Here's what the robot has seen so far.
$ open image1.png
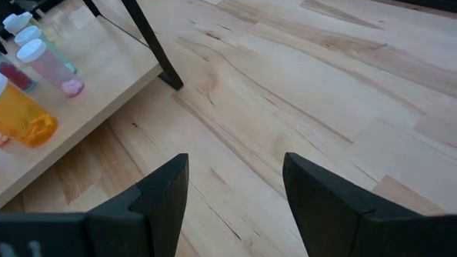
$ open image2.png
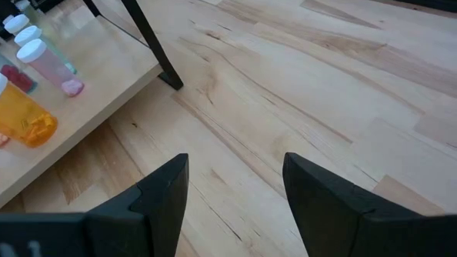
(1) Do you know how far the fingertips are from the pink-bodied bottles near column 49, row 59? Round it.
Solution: 0.24 metres.
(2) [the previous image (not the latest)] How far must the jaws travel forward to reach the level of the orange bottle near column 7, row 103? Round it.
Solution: 0.11 metres.
